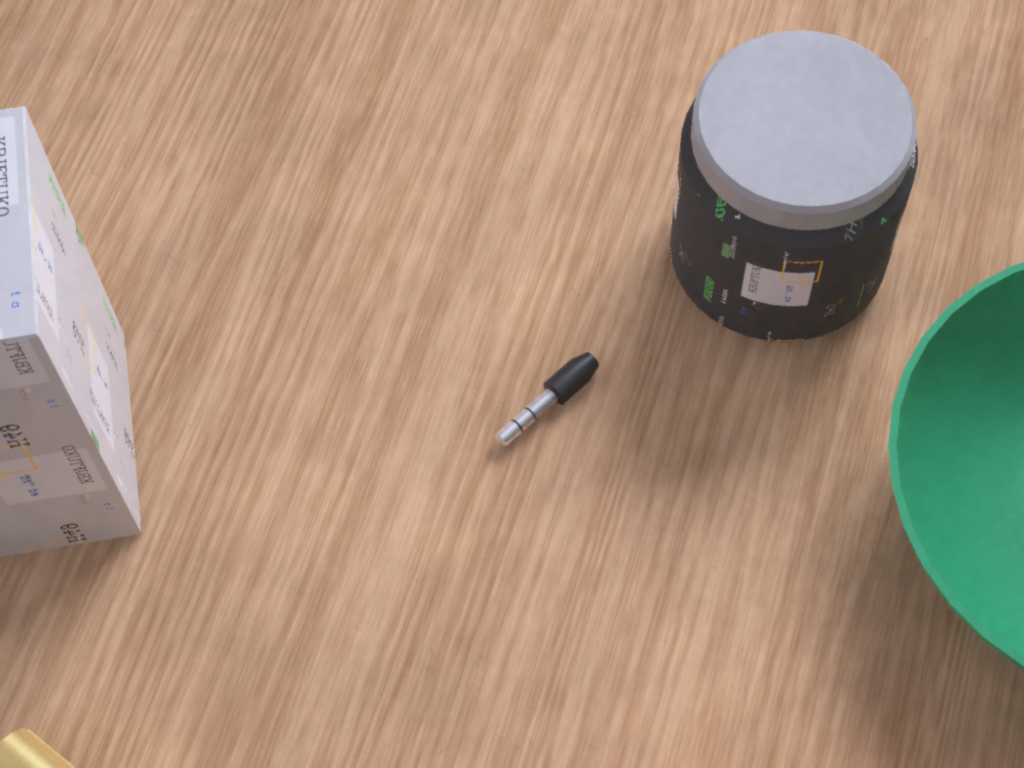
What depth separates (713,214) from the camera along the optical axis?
2.246 ft

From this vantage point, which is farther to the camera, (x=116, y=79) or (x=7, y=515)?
(x=116, y=79)

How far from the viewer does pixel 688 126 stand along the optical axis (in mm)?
700

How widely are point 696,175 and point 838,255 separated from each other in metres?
0.061

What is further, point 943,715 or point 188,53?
point 188,53

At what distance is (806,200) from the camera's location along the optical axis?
0.662 meters

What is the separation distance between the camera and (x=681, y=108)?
80.1 centimetres

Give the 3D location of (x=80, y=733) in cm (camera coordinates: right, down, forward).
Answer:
(-15.9, 12.9, 67.9)

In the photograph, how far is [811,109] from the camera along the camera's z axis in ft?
2.233

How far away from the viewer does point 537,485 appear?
2.364 ft

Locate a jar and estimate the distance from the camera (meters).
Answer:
[792, 184], 0.666 meters

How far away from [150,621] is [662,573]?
19.6 centimetres

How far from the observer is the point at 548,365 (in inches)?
29.32

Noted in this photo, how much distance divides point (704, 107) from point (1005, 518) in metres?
0.196

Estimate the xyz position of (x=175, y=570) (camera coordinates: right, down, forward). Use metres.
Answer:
(-0.129, 0.072, 0.707)

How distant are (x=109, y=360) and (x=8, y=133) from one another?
0.403 ft

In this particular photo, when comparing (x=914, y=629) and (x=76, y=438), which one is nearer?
(x=76, y=438)

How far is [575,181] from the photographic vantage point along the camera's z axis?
785mm
